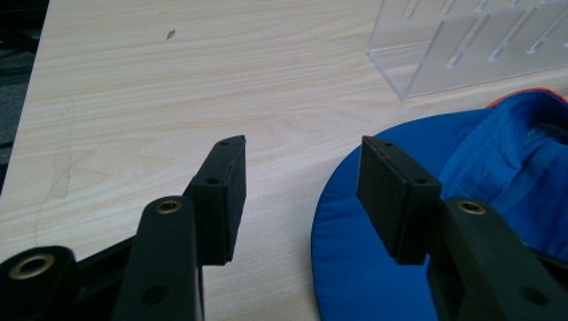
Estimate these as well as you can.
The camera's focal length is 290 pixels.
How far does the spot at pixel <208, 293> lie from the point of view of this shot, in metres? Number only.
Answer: 0.149
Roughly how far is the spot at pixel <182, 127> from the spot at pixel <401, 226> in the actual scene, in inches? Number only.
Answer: 6.7
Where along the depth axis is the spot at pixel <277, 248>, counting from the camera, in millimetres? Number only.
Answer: 164
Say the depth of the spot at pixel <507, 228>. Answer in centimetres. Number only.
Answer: 6.4
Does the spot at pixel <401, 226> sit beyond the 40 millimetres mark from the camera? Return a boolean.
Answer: true
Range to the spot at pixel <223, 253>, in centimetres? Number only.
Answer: 8.4
